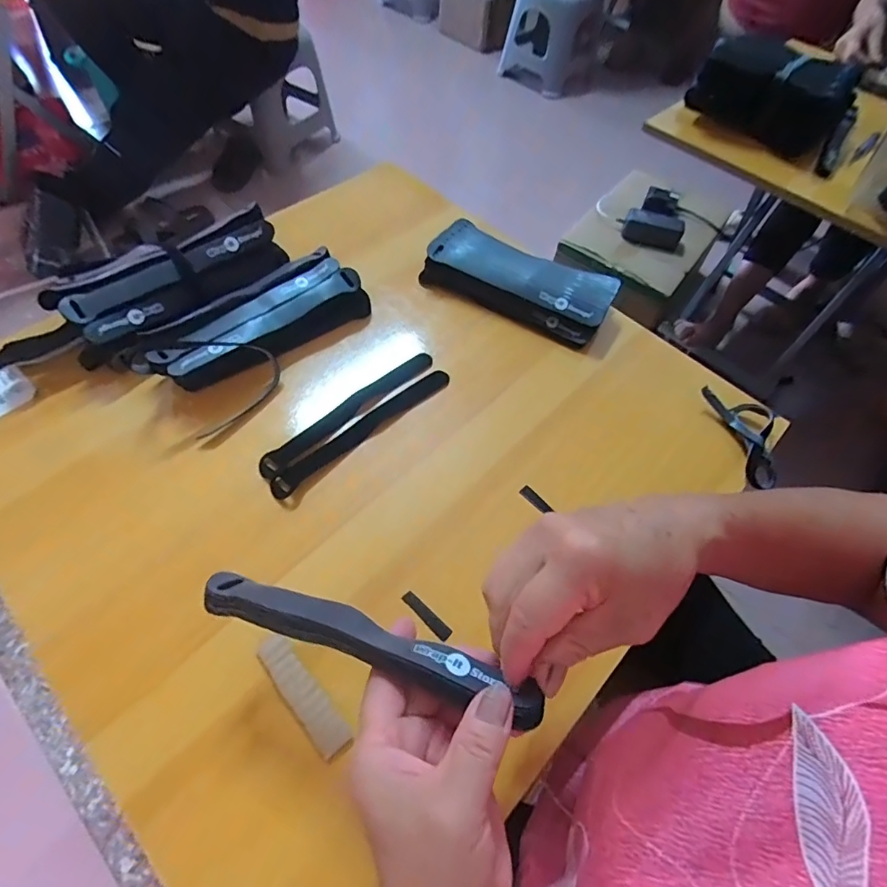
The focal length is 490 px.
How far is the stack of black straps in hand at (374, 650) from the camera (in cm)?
26.0
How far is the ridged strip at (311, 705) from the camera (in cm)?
33.0
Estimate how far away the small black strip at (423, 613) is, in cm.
36.5
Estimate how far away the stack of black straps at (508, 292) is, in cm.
54.7
